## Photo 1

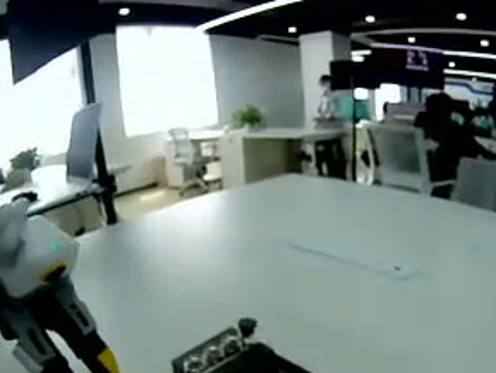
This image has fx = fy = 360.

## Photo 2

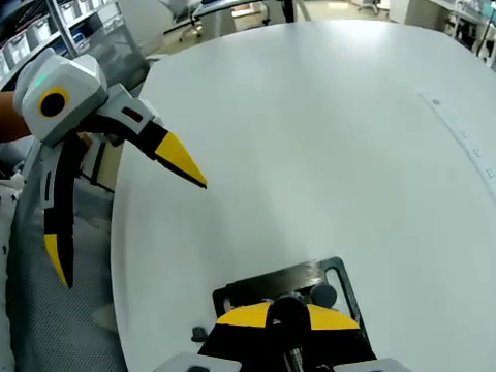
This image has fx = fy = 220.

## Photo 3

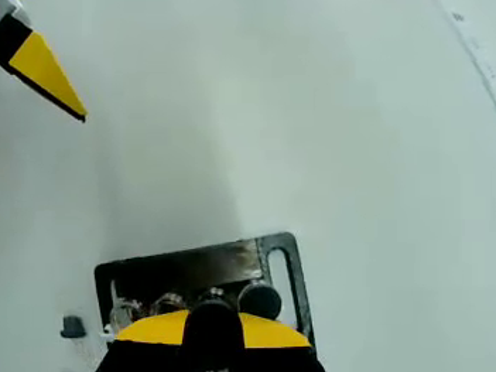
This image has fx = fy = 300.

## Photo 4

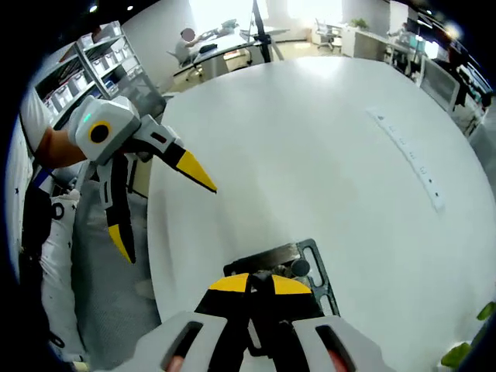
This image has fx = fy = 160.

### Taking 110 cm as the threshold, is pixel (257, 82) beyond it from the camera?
no

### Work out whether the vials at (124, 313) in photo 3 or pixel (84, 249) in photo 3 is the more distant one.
pixel (84, 249) in photo 3

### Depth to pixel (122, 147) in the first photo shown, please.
467 cm

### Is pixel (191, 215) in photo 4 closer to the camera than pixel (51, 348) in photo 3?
no

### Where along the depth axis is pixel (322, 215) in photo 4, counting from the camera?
24 cm

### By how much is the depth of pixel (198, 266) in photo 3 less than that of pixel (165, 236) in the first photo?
66 cm

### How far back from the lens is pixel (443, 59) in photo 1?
259 cm

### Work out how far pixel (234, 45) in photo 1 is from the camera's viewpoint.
566 cm

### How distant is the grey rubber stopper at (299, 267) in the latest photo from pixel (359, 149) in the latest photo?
26 cm

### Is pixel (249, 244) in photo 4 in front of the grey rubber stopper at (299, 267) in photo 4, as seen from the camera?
no

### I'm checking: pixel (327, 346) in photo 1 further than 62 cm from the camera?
no

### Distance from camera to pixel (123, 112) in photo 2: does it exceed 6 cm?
yes

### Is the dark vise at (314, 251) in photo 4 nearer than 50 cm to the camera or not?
yes

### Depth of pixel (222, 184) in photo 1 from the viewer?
466 cm

